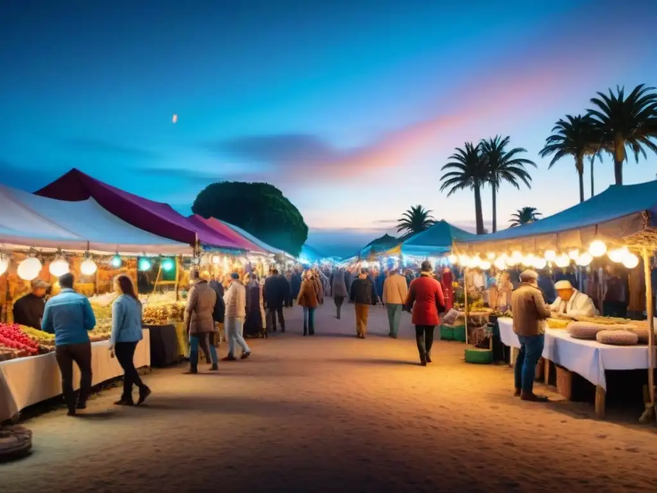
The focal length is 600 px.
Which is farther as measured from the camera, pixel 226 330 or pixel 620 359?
pixel 226 330

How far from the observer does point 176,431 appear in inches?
274

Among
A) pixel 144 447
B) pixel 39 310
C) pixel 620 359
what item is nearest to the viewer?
pixel 144 447

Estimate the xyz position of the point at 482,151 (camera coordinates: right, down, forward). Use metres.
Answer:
(12.52, -7.73, 48.69)

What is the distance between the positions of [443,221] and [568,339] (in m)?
17.7

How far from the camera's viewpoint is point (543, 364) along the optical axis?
412 inches

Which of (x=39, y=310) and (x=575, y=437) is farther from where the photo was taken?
(x=39, y=310)

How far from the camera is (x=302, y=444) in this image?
21.0ft

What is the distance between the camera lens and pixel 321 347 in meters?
14.7

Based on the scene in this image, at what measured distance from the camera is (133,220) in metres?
14.1

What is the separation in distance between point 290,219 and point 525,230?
220 ft

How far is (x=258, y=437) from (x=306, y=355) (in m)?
6.68

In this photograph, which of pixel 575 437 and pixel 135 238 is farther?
pixel 135 238

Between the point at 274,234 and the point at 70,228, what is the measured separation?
65.7m

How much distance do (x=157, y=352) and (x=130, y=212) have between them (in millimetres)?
3879

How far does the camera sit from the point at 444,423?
7352 millimetres

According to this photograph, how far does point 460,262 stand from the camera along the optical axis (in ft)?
54.5

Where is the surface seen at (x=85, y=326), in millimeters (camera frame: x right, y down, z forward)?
(-3193, 1047, 7871)

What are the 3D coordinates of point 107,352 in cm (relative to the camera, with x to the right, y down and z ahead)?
(-360, 172, 977)

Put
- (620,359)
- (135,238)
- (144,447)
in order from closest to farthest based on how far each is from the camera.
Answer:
1. (144,447)
2. (620,359)
3. (135,238)

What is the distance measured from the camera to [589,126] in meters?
36.0

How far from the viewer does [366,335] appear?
17.4 meters

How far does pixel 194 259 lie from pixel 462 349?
7.07m
